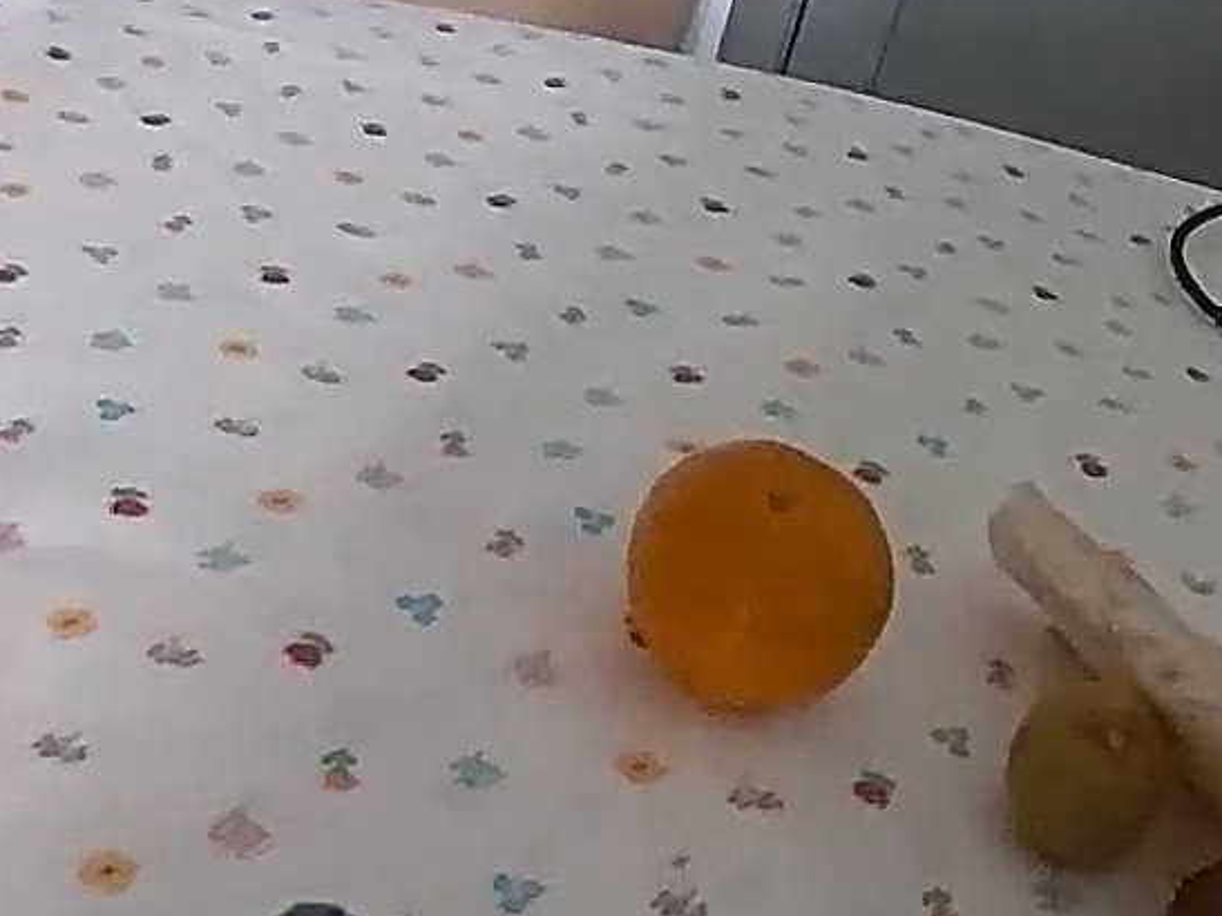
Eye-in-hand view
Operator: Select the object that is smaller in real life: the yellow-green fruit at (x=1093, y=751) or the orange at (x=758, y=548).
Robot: yellow-green fruit
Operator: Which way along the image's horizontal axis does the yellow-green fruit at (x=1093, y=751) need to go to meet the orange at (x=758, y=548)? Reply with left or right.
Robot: left
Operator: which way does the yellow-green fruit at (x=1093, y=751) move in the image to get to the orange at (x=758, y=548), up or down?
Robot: up
